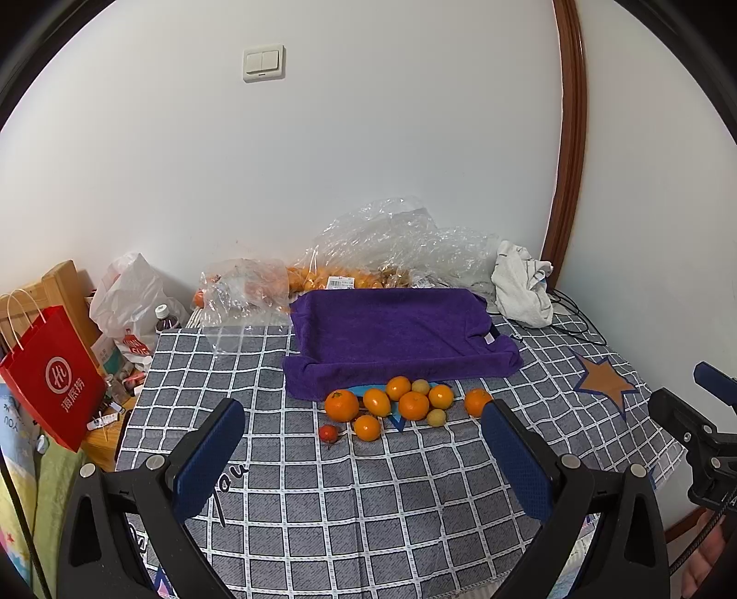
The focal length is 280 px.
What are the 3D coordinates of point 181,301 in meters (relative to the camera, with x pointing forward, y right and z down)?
(0.643, -0.487, -0.050)

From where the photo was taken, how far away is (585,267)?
1.978 ft

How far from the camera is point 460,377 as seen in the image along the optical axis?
405mm

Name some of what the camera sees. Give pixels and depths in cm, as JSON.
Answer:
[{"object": "checked cloth", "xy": [415, 484], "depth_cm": 27.1}, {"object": "purple towel", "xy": [396, 332], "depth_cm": 49.1}, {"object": "fruits", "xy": [401, 406], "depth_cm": 34.5}, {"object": "small red fruit", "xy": [328, 433], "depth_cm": 31.1}]

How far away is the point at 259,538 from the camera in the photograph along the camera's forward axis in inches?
8.22

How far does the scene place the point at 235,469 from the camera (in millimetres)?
268

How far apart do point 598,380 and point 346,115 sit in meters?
0.73

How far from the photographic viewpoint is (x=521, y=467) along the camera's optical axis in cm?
7.3

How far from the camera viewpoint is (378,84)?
0.45m

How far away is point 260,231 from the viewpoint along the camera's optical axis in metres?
0.59

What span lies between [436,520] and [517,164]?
2.562 ft

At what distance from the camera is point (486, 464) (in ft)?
0.94

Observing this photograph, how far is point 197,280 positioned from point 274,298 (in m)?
0.29

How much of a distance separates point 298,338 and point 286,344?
27 mm

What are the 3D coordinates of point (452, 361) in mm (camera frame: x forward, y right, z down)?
(393, 128, 60)

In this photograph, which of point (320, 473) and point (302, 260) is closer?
point (320, 473)

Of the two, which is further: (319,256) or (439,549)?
(319,256)

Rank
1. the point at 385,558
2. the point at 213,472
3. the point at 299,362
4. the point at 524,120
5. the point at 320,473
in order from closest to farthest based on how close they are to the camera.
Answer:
the point at 213,472
the point at 385,558
the point at 320,473
the point at 299,362
the point at 524,120
